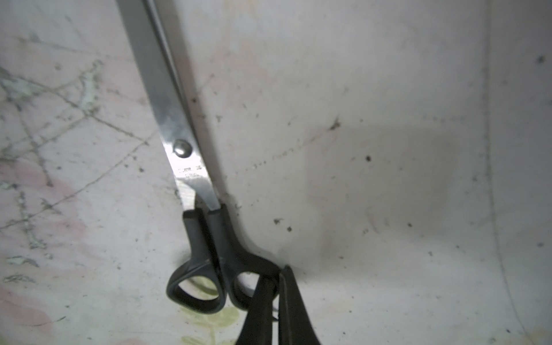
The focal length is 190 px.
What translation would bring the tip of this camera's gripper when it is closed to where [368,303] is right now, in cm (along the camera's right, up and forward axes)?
(4.9, -1.5, 0.6)

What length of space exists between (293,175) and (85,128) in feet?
0.25

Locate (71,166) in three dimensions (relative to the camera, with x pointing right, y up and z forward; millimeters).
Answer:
(-80, 1, 76)

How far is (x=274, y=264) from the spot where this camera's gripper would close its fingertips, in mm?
9

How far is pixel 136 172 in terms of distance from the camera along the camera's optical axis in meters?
0.07

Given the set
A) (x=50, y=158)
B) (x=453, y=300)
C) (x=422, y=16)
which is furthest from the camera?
(x=453, y=300)

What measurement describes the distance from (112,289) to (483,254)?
0.18 metres

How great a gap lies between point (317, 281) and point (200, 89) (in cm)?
9.4

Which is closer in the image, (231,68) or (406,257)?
(231,68)

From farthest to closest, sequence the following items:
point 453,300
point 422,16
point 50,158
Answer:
1. point 453,300
2. point 50,158
3. point 422,16

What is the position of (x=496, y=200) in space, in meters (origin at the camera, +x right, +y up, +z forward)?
(0.082, -0.011, 0.071)

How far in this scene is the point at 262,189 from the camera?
0.07 metres

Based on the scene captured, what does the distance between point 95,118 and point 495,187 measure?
0.14 meters

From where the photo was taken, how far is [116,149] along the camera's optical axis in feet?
0.23

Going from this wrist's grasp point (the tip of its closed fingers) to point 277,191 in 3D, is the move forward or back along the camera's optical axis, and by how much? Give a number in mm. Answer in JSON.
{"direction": "back", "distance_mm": 20}

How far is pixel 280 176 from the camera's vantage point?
72 millimetres

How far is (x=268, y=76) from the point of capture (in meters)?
0.06

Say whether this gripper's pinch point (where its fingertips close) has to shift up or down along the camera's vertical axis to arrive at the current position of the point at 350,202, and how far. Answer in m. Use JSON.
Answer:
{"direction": "up", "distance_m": 0.038}

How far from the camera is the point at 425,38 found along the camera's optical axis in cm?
5.2

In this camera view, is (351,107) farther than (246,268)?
No

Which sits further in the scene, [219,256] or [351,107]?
[219,256]

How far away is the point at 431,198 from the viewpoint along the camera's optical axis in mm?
72

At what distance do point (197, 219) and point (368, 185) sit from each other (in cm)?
6.8

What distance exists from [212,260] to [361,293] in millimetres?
76

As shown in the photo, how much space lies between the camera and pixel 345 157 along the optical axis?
6.7cm

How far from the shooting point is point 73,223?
90 millimetres

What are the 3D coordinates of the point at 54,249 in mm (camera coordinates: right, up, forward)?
(-112, -39, 99)
